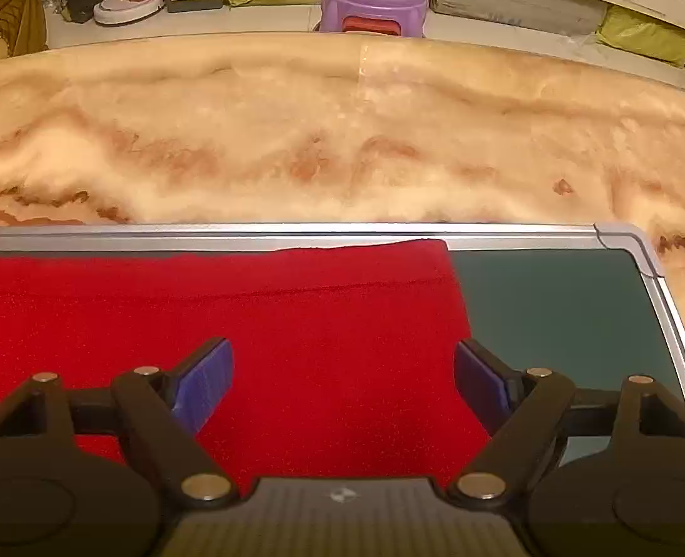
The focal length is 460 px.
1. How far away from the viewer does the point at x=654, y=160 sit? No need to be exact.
Around 14 in.
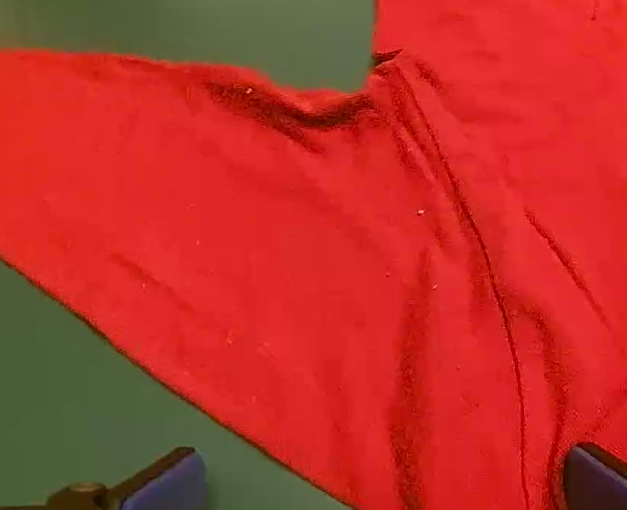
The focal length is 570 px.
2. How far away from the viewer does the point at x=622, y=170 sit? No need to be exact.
Around 7 in.
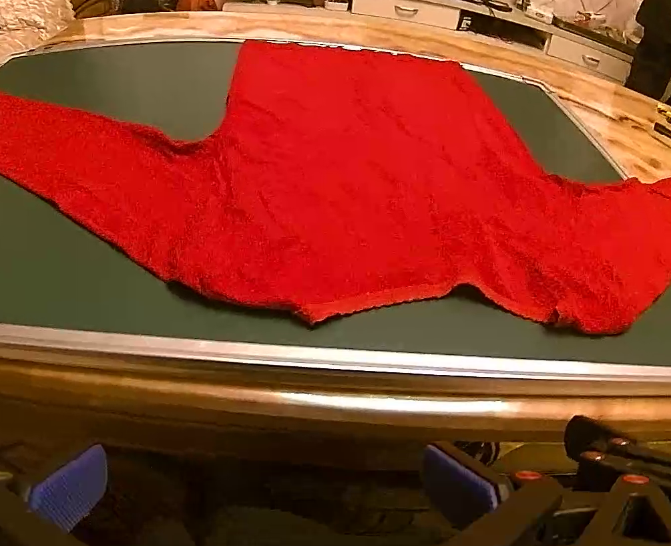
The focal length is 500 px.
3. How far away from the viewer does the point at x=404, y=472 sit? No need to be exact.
Around 12 in.
